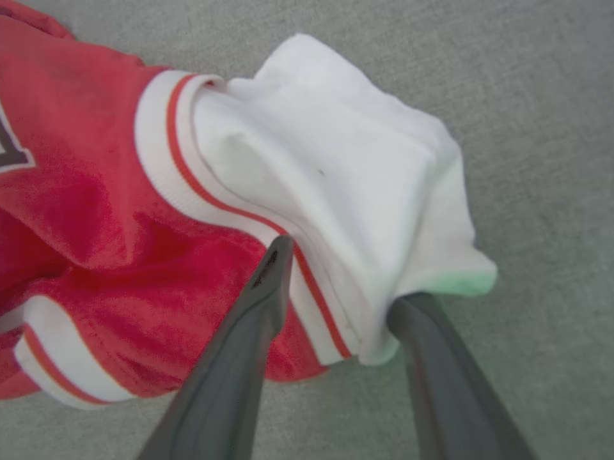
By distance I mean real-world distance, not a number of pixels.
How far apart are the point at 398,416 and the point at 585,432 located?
58 mm

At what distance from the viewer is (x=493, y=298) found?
9.8cm

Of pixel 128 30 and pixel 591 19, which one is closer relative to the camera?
pixel 591 19

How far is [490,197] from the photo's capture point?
10.0 centimetres

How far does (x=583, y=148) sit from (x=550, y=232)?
29 mm

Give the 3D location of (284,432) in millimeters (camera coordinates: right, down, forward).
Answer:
(-8, 75, 115)

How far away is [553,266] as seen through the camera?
0.093 m

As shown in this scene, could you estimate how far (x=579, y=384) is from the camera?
88mm

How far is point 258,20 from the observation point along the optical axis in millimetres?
137

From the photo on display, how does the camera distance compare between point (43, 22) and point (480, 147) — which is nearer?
point (480, 147)

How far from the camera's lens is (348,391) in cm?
10.9

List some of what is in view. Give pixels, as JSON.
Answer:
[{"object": "white sleeve", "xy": [331, 160]}]

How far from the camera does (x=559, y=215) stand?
0.306 ft

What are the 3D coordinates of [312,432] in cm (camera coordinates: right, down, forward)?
(0.2, 7.3, 11.2)

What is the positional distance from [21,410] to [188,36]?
0.650 feet

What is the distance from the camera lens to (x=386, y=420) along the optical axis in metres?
0.104

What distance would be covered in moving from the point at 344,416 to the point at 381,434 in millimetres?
14

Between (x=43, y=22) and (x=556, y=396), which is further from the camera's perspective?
(x=43, y=22)
